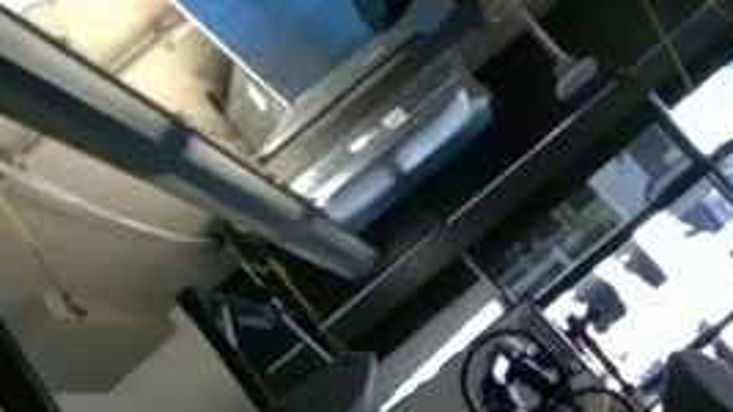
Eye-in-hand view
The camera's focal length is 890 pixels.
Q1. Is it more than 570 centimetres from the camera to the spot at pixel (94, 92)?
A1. No.

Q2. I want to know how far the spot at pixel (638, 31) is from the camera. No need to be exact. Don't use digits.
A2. Four hundred thirteen centimetres.

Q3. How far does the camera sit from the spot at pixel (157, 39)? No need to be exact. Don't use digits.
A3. Three hundred twenty-four centimetres.

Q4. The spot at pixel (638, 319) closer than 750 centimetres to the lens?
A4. Yes.

